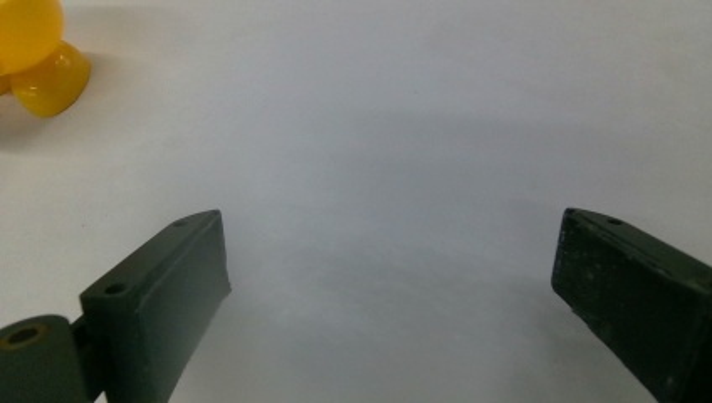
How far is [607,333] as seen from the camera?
78 millimetres

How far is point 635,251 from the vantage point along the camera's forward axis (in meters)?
0.072

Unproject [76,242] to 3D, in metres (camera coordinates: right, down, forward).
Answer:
(-0.116, 0.017, 0.151)

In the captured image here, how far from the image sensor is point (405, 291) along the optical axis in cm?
12.1

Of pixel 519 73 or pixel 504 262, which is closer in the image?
pixel 504 262

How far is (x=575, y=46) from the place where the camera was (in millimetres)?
165

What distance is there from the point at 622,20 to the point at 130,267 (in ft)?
0.711

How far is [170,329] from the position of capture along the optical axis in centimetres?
6.9

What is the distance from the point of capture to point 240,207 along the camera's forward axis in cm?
14.7

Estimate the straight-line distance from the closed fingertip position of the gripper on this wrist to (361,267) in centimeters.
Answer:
2.3

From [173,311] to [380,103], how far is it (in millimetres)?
124

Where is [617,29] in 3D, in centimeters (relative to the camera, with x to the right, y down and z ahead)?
(12.0, -7.9, 16.6)

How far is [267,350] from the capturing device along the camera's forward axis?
118 millimetres

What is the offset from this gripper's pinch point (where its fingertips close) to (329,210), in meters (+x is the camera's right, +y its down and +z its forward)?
(-0.019, -0.003, 0.028)

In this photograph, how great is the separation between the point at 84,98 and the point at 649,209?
0.267m

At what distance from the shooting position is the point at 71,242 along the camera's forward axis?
15.1cm

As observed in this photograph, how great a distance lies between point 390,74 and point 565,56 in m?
0.078

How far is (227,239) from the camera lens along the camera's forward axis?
14.0 centimetres

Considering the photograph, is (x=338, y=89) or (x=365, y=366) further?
(x=338, y=89)

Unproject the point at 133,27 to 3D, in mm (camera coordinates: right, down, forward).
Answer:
(-141, -110, 230)

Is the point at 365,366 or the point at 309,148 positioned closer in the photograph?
the point at 365,366

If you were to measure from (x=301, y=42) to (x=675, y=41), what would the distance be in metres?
0.173

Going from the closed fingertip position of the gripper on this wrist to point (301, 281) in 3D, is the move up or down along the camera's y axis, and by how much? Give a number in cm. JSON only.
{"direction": "down", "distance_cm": 2.2}

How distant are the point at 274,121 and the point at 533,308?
129 mm

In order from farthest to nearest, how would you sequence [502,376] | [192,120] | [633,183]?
[192,120] > [633,183] > [502,376]

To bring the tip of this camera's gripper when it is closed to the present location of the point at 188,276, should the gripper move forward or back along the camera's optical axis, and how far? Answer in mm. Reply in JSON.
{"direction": "back", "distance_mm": 37}

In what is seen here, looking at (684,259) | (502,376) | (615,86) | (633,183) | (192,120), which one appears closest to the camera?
(684,259)
